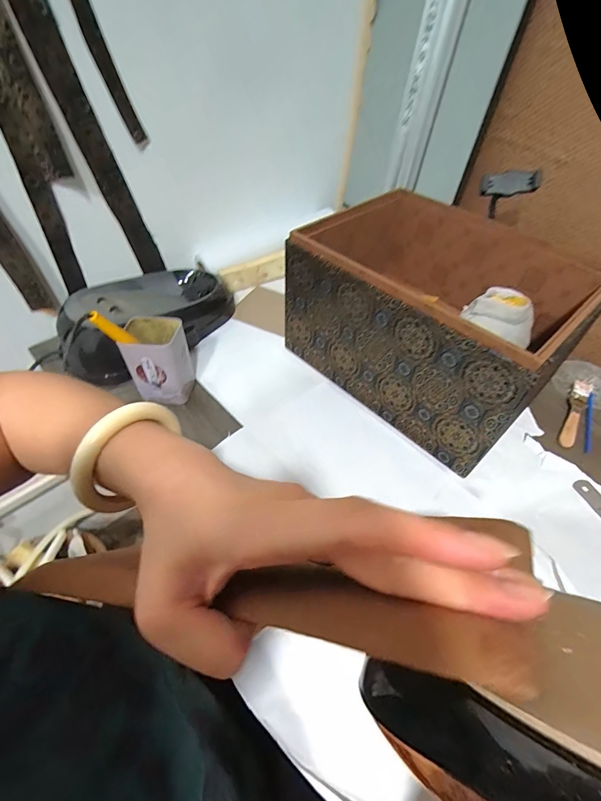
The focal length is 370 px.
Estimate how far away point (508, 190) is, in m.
0.543
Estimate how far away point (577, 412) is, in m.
0.570
